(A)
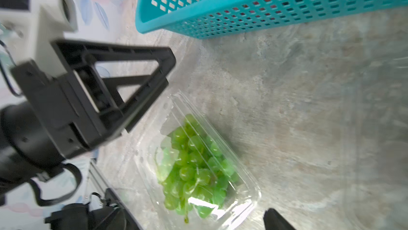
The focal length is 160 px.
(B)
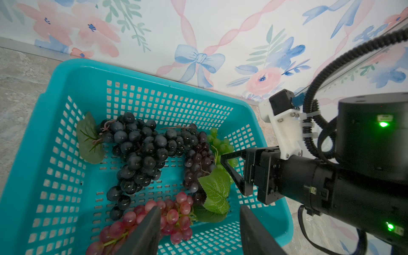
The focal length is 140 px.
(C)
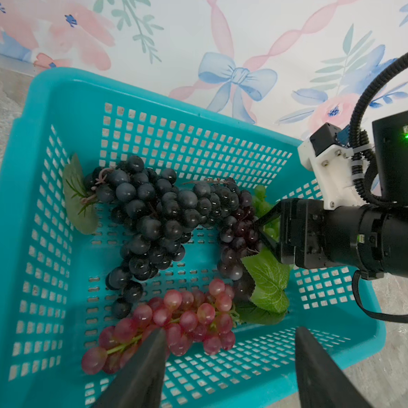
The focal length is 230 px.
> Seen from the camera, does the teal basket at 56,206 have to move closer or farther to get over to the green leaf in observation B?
farther
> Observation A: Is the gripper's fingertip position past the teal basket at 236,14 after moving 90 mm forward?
nope
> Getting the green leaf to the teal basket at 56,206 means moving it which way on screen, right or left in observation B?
left
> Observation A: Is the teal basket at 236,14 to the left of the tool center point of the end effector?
nope
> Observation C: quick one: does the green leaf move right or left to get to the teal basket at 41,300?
left
